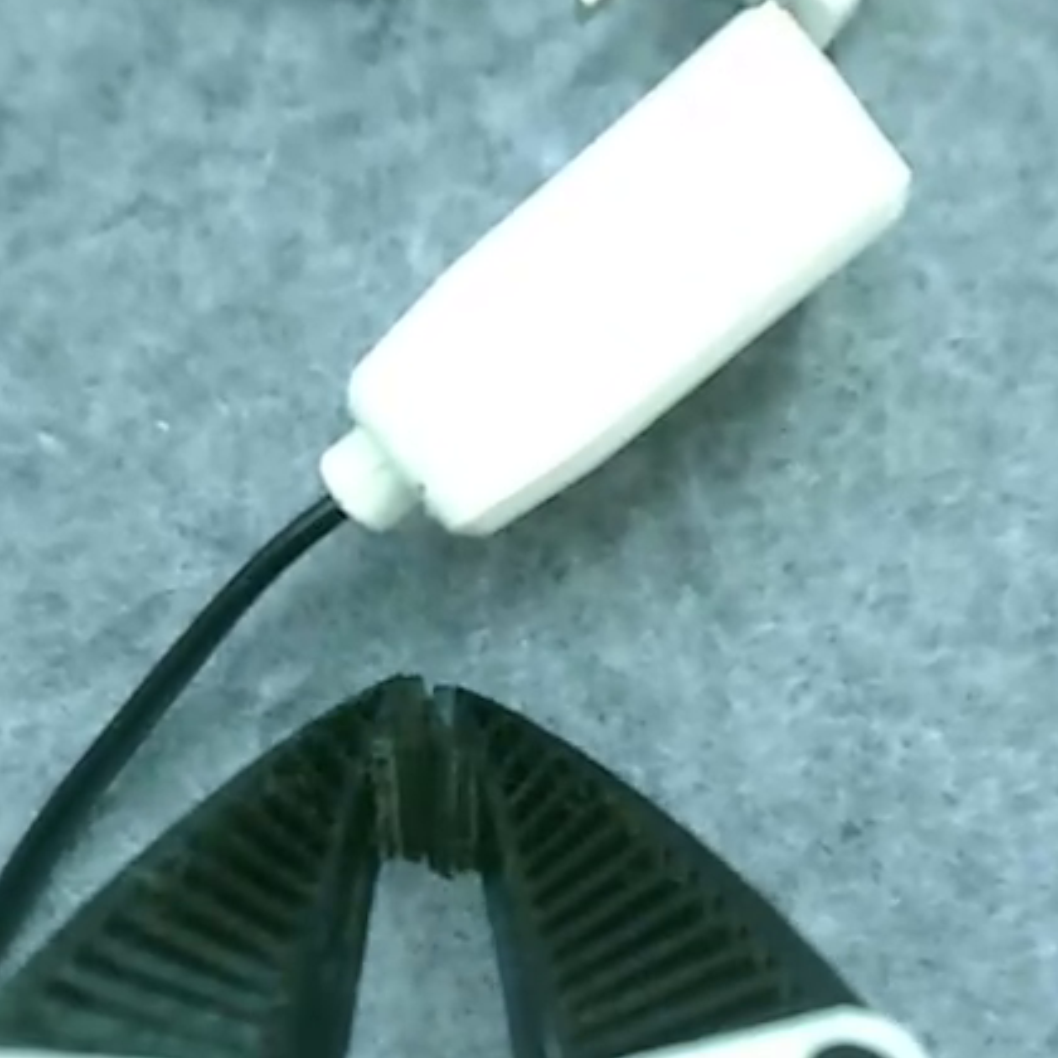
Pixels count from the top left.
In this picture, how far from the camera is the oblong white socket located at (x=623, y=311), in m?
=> 0.096m
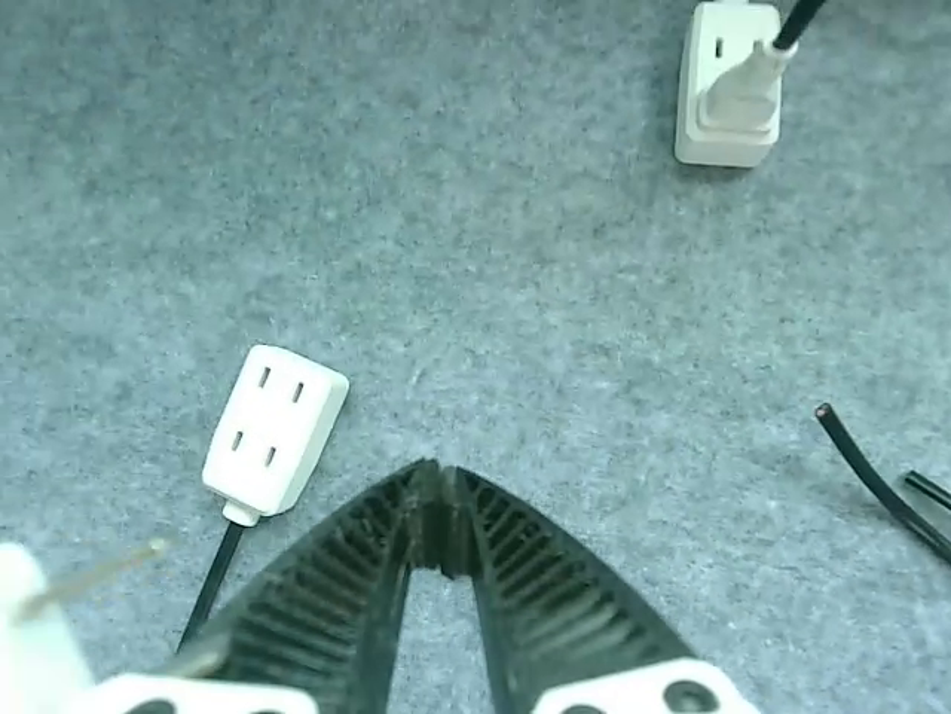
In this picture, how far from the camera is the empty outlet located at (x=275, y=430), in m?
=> 0.208m
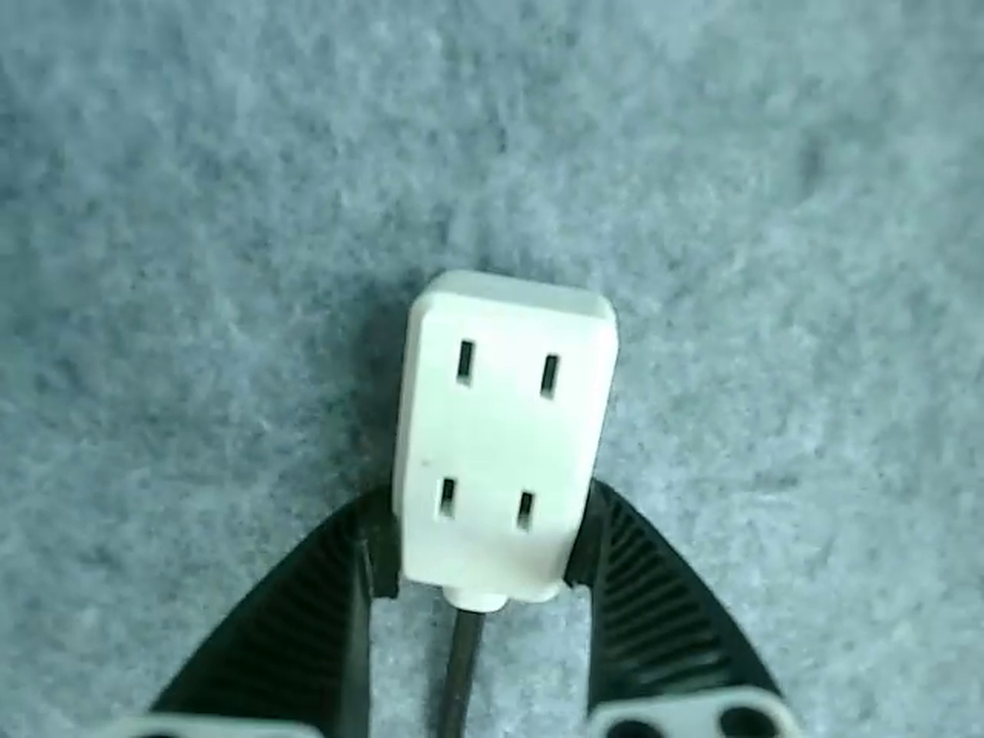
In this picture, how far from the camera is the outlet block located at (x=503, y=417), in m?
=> 0.099m
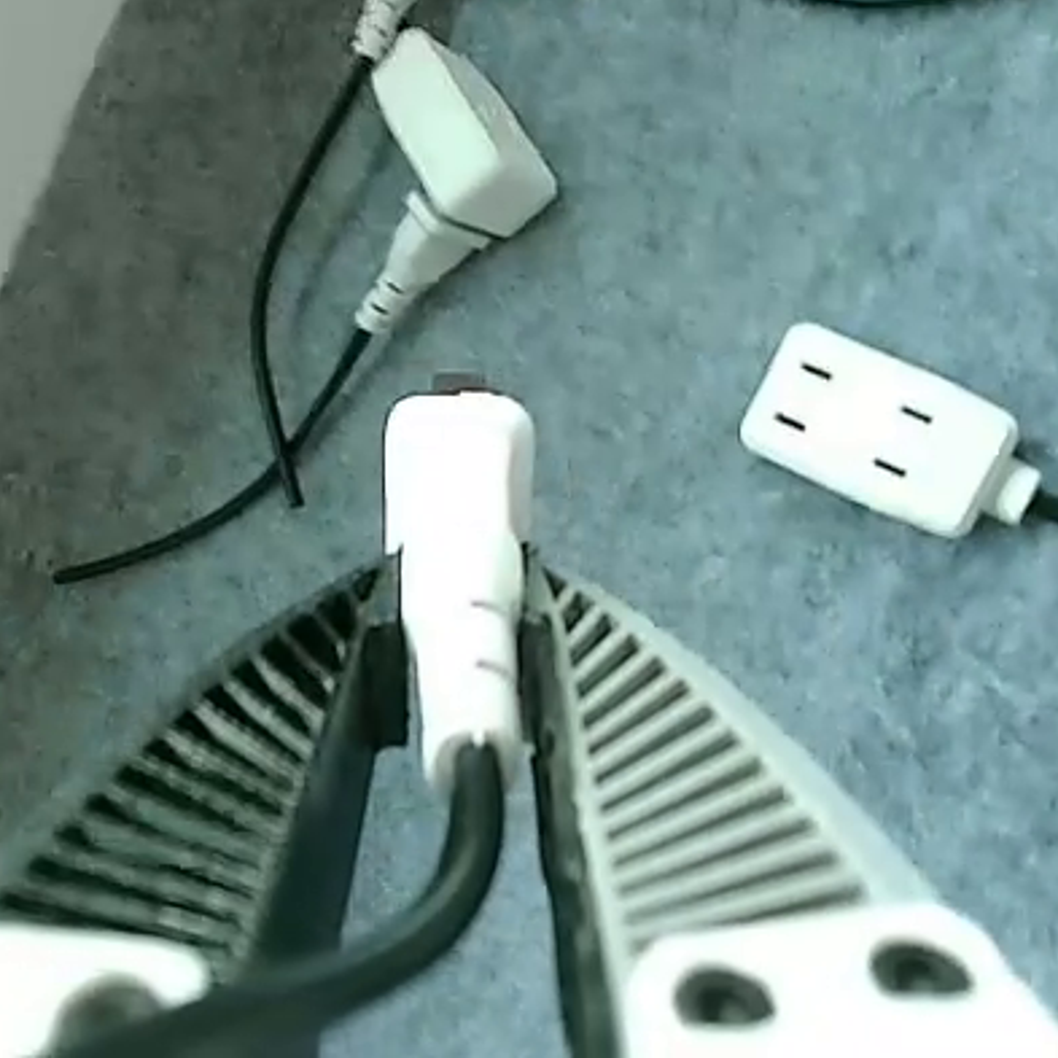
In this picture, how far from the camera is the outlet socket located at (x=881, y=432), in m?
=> 0.245m
